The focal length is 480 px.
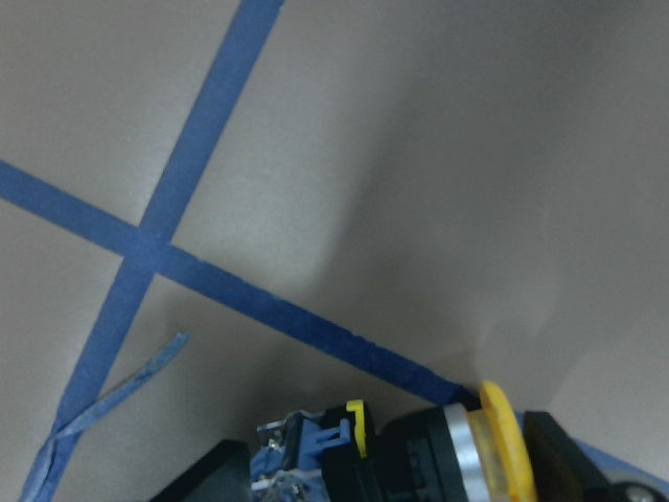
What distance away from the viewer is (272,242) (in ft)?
0.470

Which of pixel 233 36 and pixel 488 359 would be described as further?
pixel 488 359

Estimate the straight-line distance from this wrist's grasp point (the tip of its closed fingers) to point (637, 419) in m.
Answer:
0.089

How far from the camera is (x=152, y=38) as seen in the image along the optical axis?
12.9 cm

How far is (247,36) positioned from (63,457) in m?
0.143

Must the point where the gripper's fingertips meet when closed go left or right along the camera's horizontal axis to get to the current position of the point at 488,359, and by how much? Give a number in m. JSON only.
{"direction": "right", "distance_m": 0.036}

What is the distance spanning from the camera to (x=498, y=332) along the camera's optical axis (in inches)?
6.03

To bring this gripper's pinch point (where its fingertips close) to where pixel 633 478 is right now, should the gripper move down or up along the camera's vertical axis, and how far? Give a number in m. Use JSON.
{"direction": "down", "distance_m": 0.021}

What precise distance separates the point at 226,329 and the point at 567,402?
114 millimetres

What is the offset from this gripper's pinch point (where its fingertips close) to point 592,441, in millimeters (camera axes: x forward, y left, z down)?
(4, -74, 7)

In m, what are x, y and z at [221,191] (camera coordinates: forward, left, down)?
(0.139, 0.033, -0.018)

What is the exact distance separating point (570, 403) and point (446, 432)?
2.22 inches

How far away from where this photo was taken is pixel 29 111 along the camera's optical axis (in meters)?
0.132

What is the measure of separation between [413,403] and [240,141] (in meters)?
0.098

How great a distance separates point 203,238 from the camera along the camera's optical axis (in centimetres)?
14.2

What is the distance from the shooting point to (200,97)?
133mm

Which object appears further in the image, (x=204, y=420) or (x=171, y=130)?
(x=204, y=420)

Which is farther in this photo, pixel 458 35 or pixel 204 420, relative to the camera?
pixel 204 420

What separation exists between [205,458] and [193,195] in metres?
0.071

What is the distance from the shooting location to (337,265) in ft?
0.479

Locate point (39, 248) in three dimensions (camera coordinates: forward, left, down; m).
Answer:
(0.141, 0.087, -0.001)

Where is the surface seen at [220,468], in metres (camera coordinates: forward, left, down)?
(0.128, 0.031, 0.057)

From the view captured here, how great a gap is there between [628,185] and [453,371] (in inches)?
3.04

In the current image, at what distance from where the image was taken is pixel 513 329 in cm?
15.3

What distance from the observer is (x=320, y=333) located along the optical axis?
0.151 m
